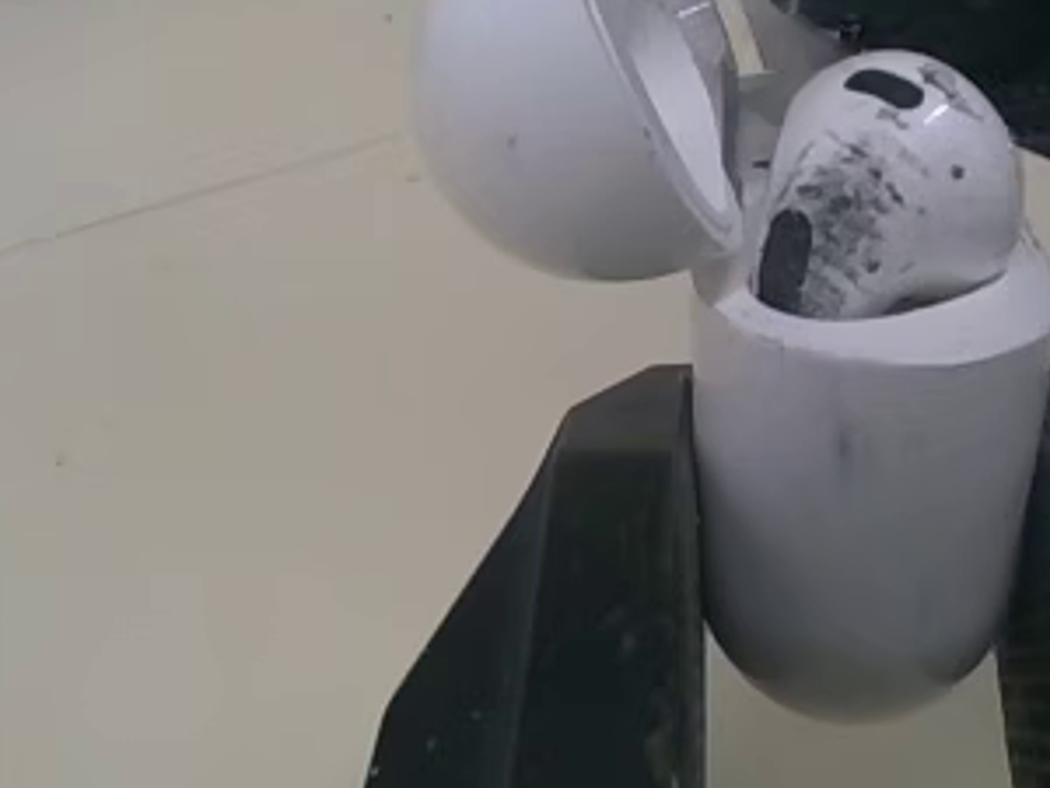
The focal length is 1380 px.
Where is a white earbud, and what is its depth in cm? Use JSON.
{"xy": [894, 187], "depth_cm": 7.1}
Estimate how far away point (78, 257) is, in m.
0.29
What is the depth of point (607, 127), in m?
0.07
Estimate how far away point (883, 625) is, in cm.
7.6
